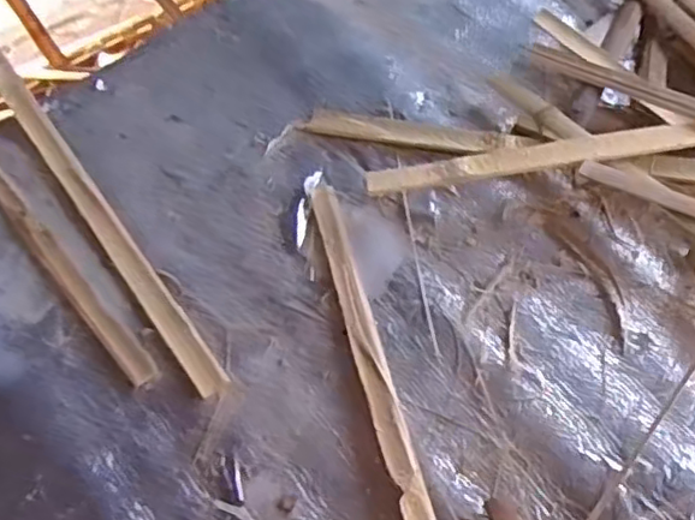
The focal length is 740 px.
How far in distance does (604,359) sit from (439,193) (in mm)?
228

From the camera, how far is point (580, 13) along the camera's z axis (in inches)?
33.43

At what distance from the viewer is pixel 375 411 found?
60.5 centimetres

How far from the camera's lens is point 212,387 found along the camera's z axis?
0.647 metres

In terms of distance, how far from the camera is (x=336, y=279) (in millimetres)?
680

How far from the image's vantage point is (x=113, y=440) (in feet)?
2.077

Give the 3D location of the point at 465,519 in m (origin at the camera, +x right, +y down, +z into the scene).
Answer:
(0.091, 0.202, 0.551)

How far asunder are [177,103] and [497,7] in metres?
0.367

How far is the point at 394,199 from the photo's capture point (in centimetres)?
72.5

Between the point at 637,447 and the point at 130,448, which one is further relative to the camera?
the point at 130,448

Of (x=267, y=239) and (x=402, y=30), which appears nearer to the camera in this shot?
(x=267, y=239)

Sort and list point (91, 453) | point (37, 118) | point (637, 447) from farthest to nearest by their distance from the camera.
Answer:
point (37, 118) > point (91, 453) > point (637, 447)

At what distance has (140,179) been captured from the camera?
76.4 centimetres

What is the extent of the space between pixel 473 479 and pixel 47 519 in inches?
12.95

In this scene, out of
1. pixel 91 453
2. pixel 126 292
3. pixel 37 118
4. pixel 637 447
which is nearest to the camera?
pixel 637 447

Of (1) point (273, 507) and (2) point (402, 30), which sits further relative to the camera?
(2) point (402, 30)

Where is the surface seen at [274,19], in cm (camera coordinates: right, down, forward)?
(-7.3, -26.1, 88.3)

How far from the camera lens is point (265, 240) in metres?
0.719

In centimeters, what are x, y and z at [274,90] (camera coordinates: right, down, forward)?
(-6.9, -17.1, 81.4)

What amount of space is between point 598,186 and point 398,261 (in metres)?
0.216

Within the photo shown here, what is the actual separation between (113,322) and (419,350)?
0.266m

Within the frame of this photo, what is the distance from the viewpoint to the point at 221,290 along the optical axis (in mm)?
697

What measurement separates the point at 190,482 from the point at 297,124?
367 mm
